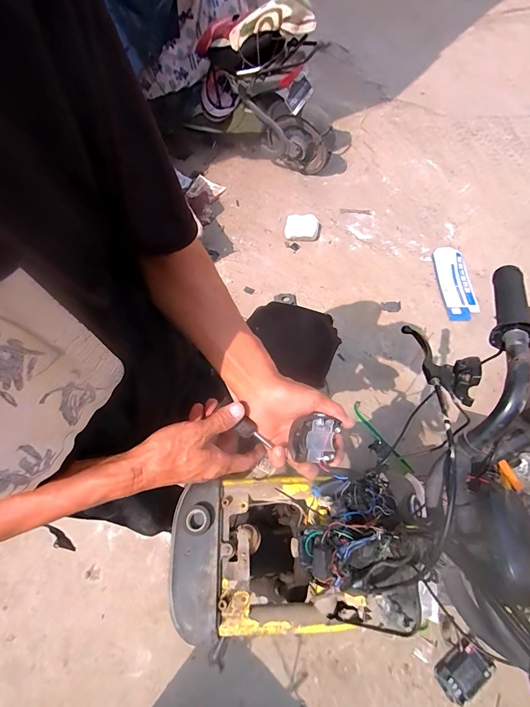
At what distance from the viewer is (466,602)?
1.223 feet

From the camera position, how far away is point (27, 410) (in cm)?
23.9

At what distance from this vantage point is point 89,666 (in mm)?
996

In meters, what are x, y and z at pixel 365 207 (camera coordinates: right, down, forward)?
(0.538, -0.779, 1.810)

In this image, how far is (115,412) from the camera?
393mm

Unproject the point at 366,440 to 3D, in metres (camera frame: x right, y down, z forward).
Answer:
(0.380, 0.326, 1.267)

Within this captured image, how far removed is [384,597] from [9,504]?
0.487m

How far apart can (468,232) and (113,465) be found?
1954mm

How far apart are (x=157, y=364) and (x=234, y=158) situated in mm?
1974

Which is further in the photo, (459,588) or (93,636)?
(93,636)

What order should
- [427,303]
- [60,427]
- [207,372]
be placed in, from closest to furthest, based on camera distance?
[60,427]
[207,372]
[427,303]

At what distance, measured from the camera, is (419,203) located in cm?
179.7

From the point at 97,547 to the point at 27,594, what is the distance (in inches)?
8.86

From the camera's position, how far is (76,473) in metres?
0.327

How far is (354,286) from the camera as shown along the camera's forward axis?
161.6cm

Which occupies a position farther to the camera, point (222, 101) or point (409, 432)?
point (222, 101)

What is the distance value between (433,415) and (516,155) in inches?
68.49

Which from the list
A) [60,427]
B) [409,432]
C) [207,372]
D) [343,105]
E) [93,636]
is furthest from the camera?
[343,105]

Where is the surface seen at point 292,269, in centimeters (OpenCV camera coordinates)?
(13.6, -42.0, 170.0)

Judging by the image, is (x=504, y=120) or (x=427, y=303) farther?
(x=504, y=120)

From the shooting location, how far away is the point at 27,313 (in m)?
0.206

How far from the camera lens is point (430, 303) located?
5.082 ft

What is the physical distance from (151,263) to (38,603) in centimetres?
124.7
